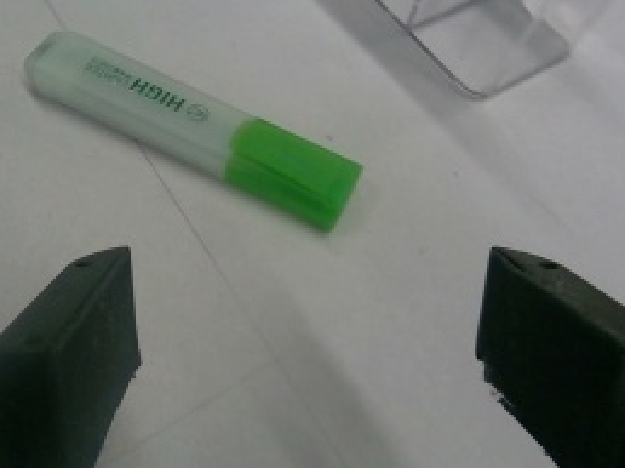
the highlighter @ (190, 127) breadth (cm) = 2.4
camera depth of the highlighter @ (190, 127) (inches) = 6.8
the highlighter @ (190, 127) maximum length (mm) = 118
